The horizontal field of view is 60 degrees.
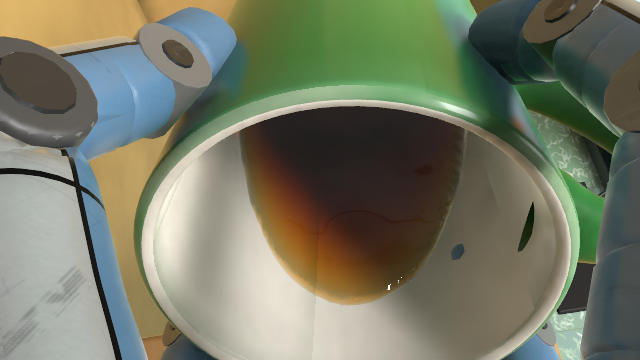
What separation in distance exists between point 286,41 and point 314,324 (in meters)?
0.073

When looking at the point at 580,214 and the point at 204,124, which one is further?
the point at 580,214

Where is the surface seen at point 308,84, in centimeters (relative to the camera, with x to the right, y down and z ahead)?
(-0.2, -1.3, 7.8)

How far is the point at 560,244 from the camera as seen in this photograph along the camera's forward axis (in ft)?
0.310

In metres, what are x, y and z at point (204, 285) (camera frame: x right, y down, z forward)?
(-0.025, 0.023, 0.121)

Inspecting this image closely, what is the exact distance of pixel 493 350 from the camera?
114mm

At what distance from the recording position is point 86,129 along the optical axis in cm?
6.4

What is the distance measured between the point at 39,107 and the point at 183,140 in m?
0.026

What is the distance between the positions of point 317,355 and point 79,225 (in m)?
0.086

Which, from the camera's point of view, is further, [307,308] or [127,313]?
[307,308]

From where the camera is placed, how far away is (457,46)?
9.6 centimetres

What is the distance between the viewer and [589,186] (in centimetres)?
126.9

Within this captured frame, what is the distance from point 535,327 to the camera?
0.107m

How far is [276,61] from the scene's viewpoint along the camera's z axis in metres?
0.087

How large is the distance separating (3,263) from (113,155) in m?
0.754

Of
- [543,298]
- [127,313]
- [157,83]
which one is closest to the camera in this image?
[127,313]

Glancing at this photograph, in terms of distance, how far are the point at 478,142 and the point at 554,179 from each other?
6.3 centimetres

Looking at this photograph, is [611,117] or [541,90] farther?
[541,90]

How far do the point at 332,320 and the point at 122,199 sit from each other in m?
0.688

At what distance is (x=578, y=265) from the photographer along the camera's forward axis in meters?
1.068

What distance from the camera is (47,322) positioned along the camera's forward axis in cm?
4.7

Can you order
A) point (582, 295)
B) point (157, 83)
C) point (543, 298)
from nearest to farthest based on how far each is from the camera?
point (157, 83)
point (543, 298)
point (582, 295)

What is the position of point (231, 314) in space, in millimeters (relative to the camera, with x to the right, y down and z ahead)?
(-20, 30, 125)
